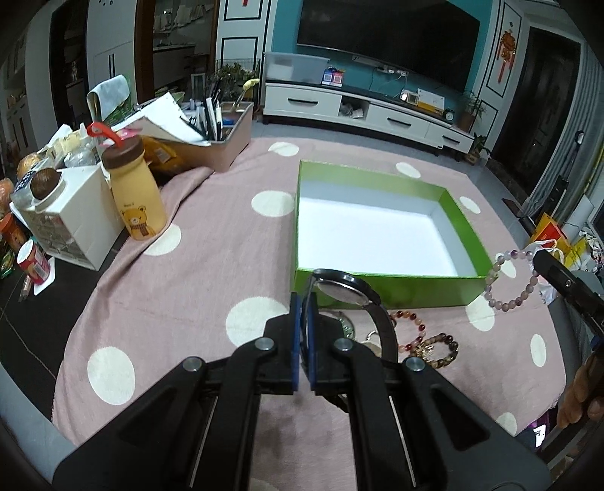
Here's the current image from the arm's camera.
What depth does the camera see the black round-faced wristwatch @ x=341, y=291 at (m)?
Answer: 0.113 meters
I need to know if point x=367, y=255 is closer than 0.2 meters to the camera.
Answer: no
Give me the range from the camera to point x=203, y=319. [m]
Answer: 0.227 meters
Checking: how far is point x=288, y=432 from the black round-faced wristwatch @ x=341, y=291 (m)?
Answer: 0.163 meters
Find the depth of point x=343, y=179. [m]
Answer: 0.360 meters
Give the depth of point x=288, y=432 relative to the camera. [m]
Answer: 0.159 meters
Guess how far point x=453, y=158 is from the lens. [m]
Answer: 1.981 meters
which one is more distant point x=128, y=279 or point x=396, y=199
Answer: point x=396, y=199
